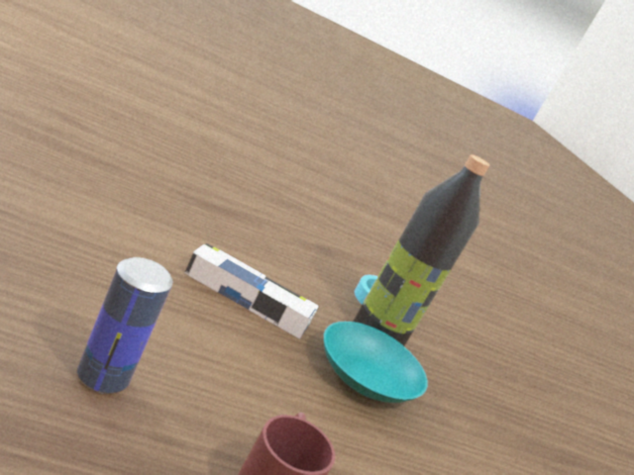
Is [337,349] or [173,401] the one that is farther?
[337,349]

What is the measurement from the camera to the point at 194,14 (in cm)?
268.9

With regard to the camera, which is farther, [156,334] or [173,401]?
[156,334]

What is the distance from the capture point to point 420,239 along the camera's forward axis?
93.4cm

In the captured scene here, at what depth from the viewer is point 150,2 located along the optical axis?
249.2 centimetres

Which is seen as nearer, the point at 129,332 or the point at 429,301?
the point at 129,332

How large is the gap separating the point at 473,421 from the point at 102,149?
0.757 meters

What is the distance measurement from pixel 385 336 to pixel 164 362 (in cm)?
34.0

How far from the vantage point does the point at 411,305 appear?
964 millimetres

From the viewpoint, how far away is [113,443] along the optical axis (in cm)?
63.0

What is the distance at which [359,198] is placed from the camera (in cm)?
158.8

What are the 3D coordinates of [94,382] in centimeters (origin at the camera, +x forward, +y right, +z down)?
(66.8, -21.6, 14.1)

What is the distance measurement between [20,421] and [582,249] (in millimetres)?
1936

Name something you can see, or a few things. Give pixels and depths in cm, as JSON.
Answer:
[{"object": "bowl", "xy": [373, 362], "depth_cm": 95.1}, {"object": "mug", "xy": [291, 447], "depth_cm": 66.4}, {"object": "can", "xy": [124, 325], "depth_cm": 64.2}, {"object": "bottle", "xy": [425, 253], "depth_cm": 93.3}]

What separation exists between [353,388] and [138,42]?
141.3 cm

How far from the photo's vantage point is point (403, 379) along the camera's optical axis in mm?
930

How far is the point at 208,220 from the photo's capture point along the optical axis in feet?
3.697

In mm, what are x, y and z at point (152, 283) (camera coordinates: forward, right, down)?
(634, -152, 43)
